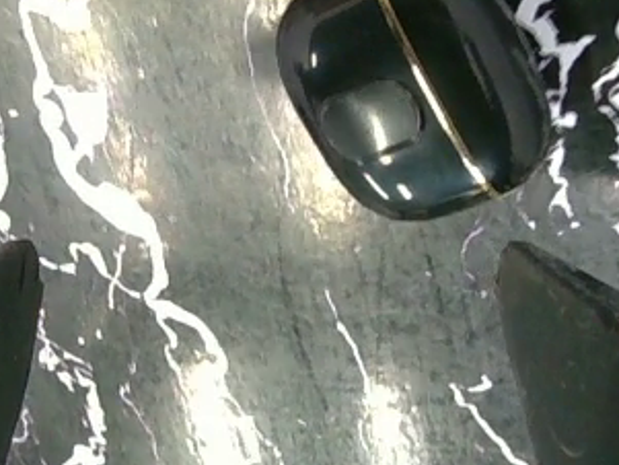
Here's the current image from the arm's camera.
For this image, is the camera closer to pixel x=208, y=56 or not, when compared with pixel x=50, y=334? True or false? Answer: true
Does pixel x=286, y=274 appear closer to the camera than pixel x=447, y=138 in this picture? True or false? Answer: false
Depth reading at pixel x=410, y=439? Answer: 8.7 in
If you measured straight from pixel x=447, y=138 to pixel x=410, y=439 with a ruler, what would you get? Answer: 4.1 in
